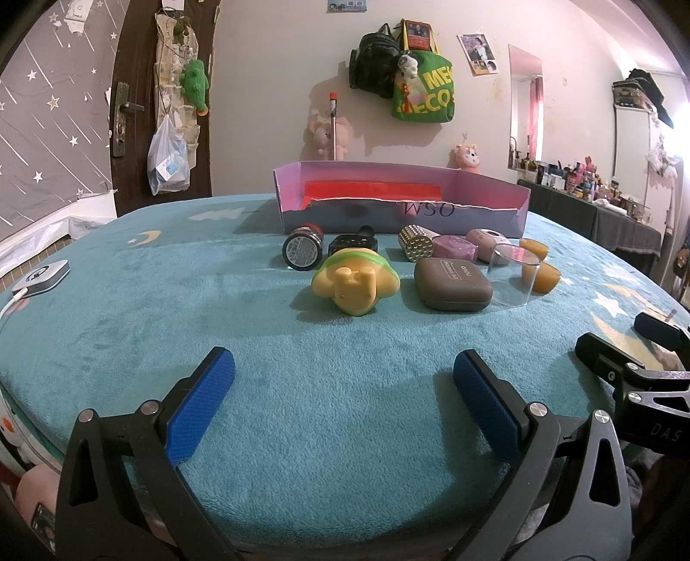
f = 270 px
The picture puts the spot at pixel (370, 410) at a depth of 93 millimeters.
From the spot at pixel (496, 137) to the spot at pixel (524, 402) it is 1690 millimeters.
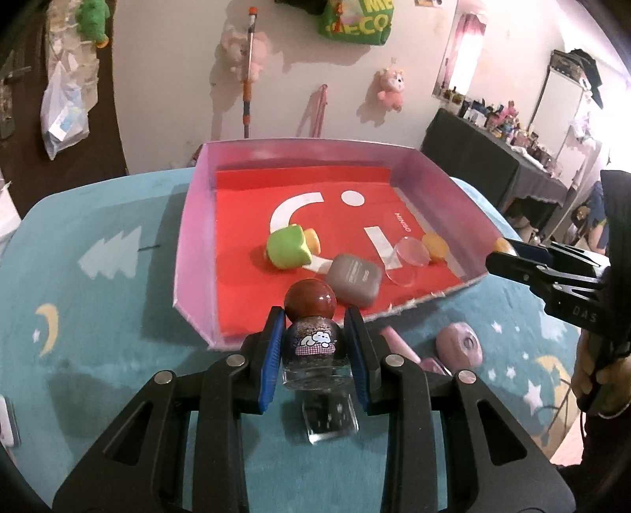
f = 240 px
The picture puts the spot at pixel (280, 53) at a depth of 834 millimeters.
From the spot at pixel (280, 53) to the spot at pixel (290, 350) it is 1210 millimeters.
